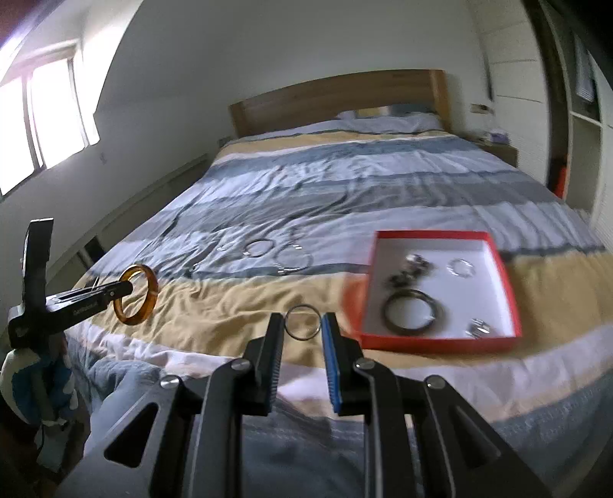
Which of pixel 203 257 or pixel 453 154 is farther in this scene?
pixel 453 154

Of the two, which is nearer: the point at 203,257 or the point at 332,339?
the point at 332,339

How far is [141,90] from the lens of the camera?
1.198 meters

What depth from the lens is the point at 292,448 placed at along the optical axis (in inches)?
6.20

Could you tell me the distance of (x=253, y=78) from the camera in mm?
1569

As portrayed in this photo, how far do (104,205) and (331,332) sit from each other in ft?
5.647

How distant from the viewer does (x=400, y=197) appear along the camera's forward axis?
1.762 ft

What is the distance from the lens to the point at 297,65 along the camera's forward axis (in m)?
1.444

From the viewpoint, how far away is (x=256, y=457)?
15.2 cm

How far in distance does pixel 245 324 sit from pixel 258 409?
269 mm

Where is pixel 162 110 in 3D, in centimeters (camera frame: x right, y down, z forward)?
(-121.2, -127.2, 146.6)

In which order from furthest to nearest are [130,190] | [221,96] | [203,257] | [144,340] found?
1. [221,96]
2. [130,190]
3. [203,257]
4. [144,340]

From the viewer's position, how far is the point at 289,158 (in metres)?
1.194

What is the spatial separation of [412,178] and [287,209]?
0.386 metres

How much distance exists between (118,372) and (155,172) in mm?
1772

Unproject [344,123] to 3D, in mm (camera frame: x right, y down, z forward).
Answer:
(288, -938, 1437)

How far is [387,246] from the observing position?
1.282 ft
